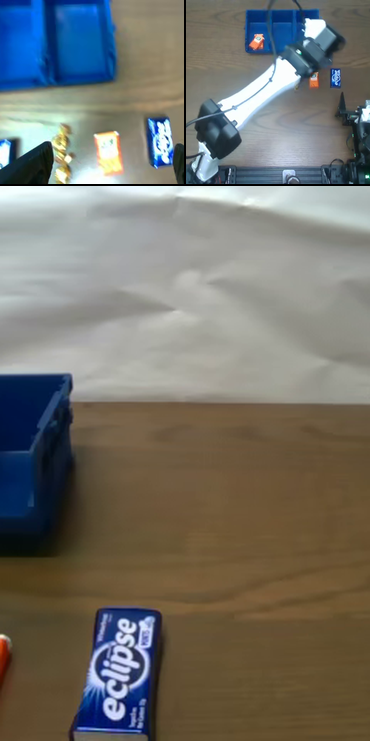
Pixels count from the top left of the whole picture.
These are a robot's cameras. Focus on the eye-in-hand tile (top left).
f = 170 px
1. In this image, how far are the gripper's fingertips from the orange box at (108, 152)? Answer in millimetres. No need to be exact. Just the number.
188
